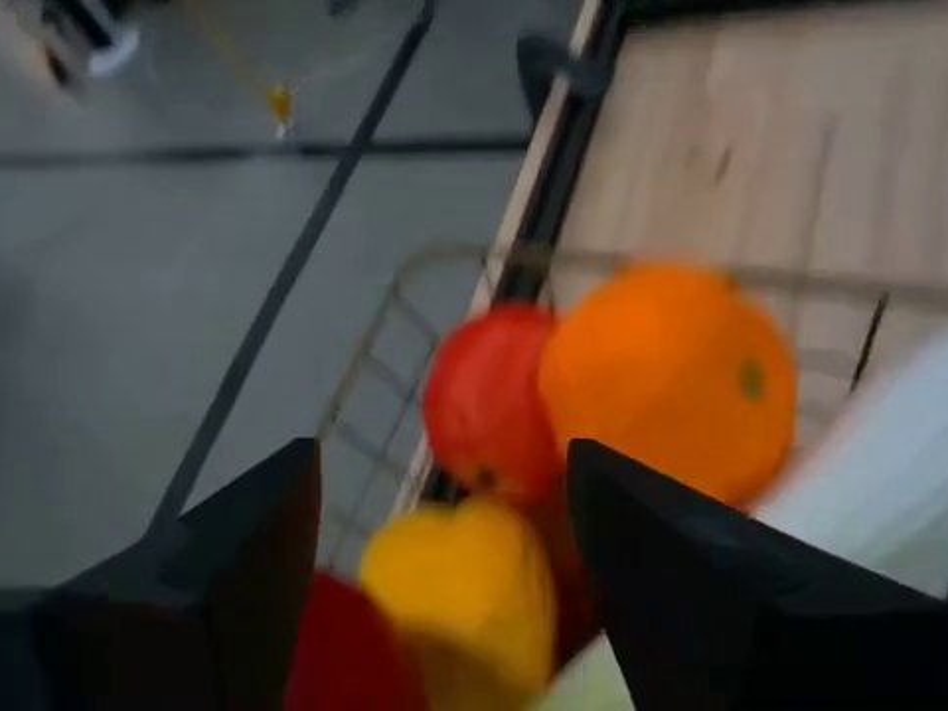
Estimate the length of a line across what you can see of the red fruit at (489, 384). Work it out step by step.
True size ≈ 6.4 cm
Endpoints: (488, 311), (491, 493)
Size in the image = √((491 - 488)² + (493 - 311)²) = 182 px
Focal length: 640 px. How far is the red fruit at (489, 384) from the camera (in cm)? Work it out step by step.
Distance = focal length · true size / size in the image = 640 · 6.4 / 182 = 22.5 cm
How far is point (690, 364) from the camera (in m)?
0.162
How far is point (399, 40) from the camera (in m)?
2.097
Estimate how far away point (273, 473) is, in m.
0.088
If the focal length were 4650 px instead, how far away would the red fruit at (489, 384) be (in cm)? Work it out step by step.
Distance = focal length · true size / size in the image = 4650 · 6.4 / 182 = 163.5 cm
